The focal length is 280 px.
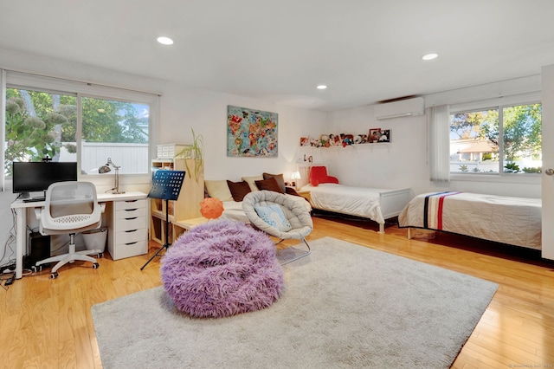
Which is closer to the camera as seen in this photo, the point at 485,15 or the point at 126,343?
the point at 126,343

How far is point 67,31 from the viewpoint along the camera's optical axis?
8.23 feet

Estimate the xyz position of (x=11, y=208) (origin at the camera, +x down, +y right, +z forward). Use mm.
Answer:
(231, -2577, 2686)

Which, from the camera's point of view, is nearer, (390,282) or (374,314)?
(374,314)

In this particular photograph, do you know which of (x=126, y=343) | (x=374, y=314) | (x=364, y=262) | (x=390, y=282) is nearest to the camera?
(x=126, y=343)

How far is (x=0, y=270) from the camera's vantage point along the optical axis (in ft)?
9.03

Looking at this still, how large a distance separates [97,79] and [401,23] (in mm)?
3462

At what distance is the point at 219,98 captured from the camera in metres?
4.58

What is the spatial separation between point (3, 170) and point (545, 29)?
18.0 ft

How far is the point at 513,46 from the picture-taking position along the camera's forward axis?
9.25ft

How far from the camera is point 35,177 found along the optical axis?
9.52ft

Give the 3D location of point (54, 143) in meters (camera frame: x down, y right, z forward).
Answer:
(-0.49, -2.65, 3.29)

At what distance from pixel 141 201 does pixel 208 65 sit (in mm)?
1828

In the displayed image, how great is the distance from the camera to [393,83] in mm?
4121

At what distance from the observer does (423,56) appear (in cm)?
308

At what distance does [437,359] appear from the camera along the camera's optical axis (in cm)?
153

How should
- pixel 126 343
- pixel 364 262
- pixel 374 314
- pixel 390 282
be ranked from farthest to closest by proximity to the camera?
pixel 364 262
pixel 390 282
pixel 374 314
pixel 126 343

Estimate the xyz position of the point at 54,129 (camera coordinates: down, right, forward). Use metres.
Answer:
(-0.65, -2.65, 3.29)

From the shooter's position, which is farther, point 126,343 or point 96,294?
point 96,294

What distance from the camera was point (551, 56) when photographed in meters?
3.10

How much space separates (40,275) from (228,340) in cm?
228

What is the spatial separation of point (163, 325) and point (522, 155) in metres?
5.00

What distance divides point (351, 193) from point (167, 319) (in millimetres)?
3586
